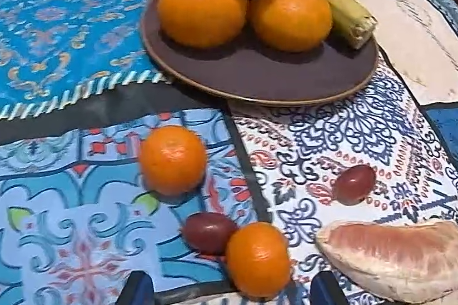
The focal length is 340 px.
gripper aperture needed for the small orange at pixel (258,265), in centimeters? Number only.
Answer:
2.8
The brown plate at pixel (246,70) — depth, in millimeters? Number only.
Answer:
242
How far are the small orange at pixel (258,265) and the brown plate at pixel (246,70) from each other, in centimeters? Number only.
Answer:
15.6
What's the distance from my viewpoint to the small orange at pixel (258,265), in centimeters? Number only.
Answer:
14.3
